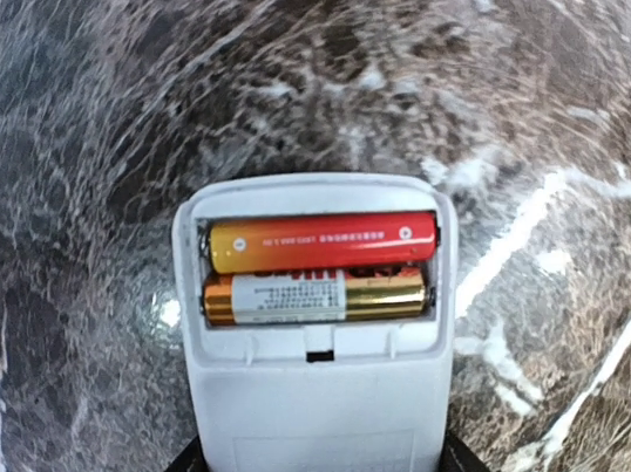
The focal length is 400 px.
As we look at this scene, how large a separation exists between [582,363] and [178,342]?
4.25 inches

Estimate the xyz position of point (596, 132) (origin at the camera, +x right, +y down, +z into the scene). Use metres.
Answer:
(0.072, -0.027, 0.084)

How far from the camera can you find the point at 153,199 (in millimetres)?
89

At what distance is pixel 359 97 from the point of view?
0.278 feet

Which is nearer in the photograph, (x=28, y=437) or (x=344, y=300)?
(x=344, y=300)

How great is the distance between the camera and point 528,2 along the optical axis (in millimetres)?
80

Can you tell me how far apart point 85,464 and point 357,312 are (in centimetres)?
10.4

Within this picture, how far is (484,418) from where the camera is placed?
0.093 metres

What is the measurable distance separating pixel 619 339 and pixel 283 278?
97mm

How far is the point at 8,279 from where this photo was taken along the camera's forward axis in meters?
0.093

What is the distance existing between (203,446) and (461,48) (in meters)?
0.105

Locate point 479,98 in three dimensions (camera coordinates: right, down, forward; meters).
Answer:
(0.038, -0.032, 0.084)

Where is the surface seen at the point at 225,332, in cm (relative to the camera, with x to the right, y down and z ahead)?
(-1.6, 1.7, 7.0)

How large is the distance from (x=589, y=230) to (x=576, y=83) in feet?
0.123

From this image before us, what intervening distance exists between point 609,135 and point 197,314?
0.107 m

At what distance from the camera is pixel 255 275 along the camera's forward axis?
71mm

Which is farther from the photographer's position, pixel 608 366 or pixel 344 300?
pixel 608 366

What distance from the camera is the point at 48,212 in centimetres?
9.0

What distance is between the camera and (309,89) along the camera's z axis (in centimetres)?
8.5

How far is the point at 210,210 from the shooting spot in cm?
6.9
